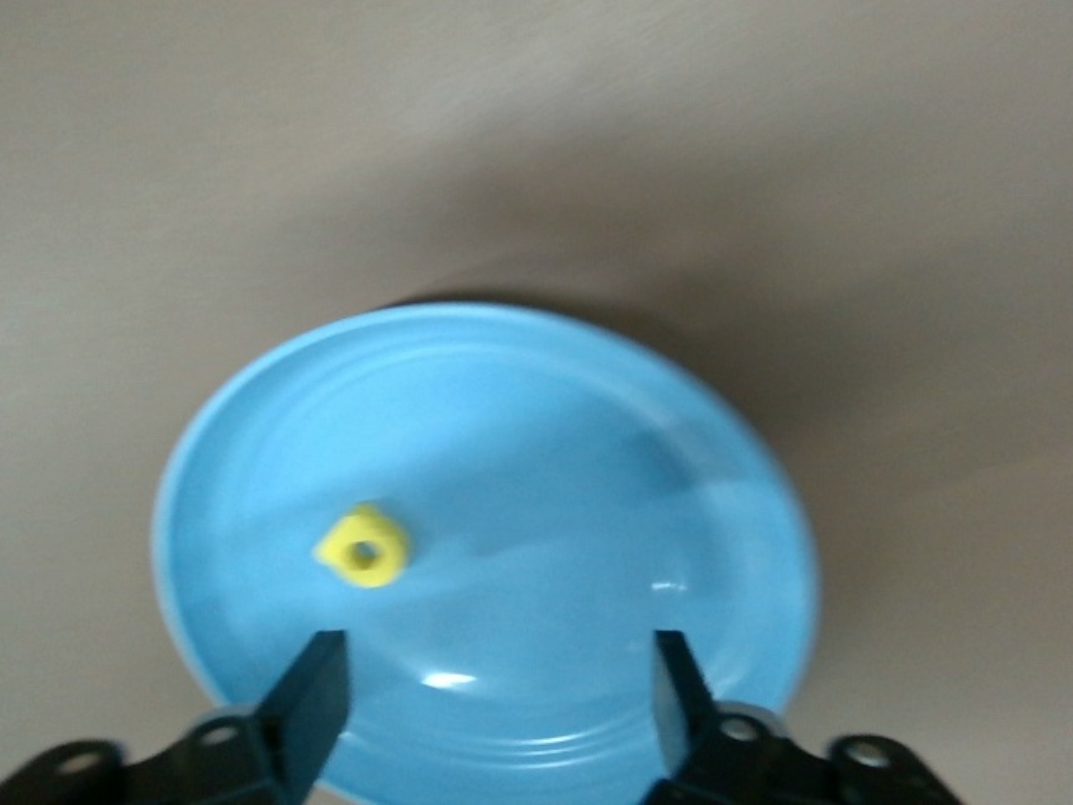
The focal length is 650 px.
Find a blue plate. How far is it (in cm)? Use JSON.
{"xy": [704, 487], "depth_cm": 19.0}
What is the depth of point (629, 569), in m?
0.21
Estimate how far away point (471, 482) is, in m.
0.20
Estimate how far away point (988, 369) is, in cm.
18.3
